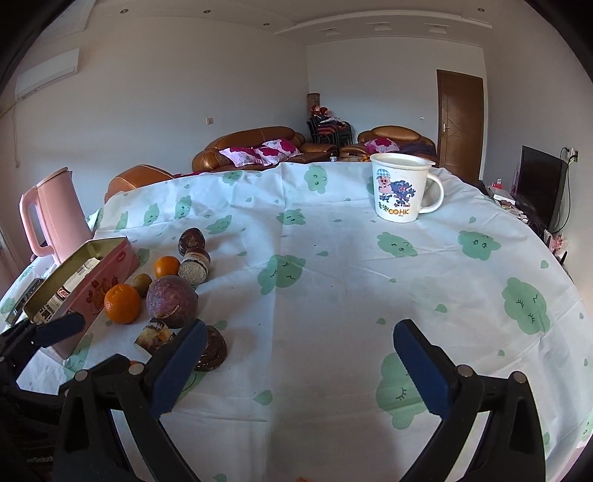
| point column 194, row 88 rearward offset from point column 122, row 176 | 94.9 centimetres |
| point column 250, row 213 depth (from camera) | 37.8 centimetres |
| camera depth of point column 241, row 72 | 250.7 centimetres |
| point column 257, row 368 camera distance | 14.9 centimetres |
| depth reading for point column 295, row 407 | 12.2 centimetres |
| distance from camera to point column 447, row 238 | 26.3 centimetres |
| range point column 194, row 88 to point column 241, row 72 | 88.9 centimetres |
| true distance point column 295, row 407 to point column 250, row 213 | 31.7 centimetres |
